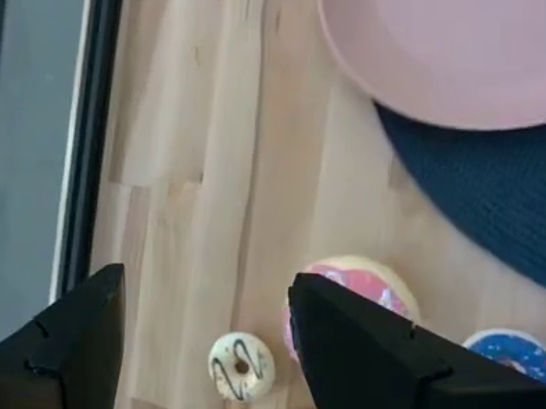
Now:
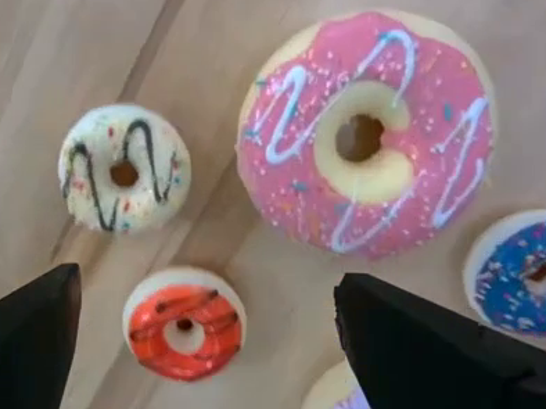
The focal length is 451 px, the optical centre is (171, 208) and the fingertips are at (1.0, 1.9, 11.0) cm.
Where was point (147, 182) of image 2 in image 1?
[251, 369]
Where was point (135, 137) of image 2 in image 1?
[238, 348]
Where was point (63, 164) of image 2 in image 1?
[210, 369]
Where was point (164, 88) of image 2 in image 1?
[249, 317]
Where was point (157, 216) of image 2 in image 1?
[262, 386]
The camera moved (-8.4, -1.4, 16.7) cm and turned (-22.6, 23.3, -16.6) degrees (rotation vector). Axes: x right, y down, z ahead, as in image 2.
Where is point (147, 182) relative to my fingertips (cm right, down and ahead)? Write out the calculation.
Match in image 1: (251, 369)
Lens distortion: small
Without the rotation = (251, 369) rotated by (22.6, -23.3, 16.6) degrees = (43, 175)
Disparity in x = 43 − 147 = -104 px
Pixels from centre = 43 − 171 = -128 px
Depth = (focal length × move right − pixels from centre × move ahead) ÷ disparity = (451 × (-8.4) − (-128) × 16.7) ÷ (-104) = (-3788.4 − (-2137.6)) ÷ (-104) = -1650.8 ÷ (-104) = 15.9 cm
Right of the camera = (x − centre x) × depth ÷ focal length = (147 − 171) × 15.9 ÷ 451 = -0.8 cm
Down from the camera = (y − centre y) × depth ÷ focal length = (182 − 208) × 15.9 ÷ 451 = -0.9 cm
From the fingertips = (right, down, depth) − fingertips = (-0.8, -0.9, 15.9) − (1.0, 1.9, 11.0) = (-1.8, -2.8, 4.9) cm
Would the fingertips close on that exact spot? no
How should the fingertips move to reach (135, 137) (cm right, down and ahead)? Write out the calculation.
Match in image 1: (238, 348)
Lens distortion: small
Without the rotation = (238, 348) rotated by (22.6, -23.3, 16.6) degrees = (36, 153)
Disparity in x = 36 − 135 = -99 px
Pixels from centre = 36 − 171 = -135 px
Depth = (focal length × move right − pixels from centre × move ahead) ÷ disparity = (451 × (-8.4) − (-135) × 16.7) ÷ (-99) = (-3788.4 − (-2254.5)) ÷ (-99) = -1533.9 ÷ (-99) = 15.5 cm
Right of the camera = (x − centre x) × depth ÷ focal length = (135 − 171) × 15.5 ÷ 451 = -1.2 cm
Down from the camera = (y − centre y) × depth ÷ focal length = (137 − 208) × 15.5 ÷ 451 = -2.4 cm
From the fingertips = (right, down, depth) − fingertips = (-1.2, -2.4, 15.5) − (1.0, 1.9, 11.0) = (-2.2, -4.3, 4.5) cm
Would the fingertips close on that exact spot? no
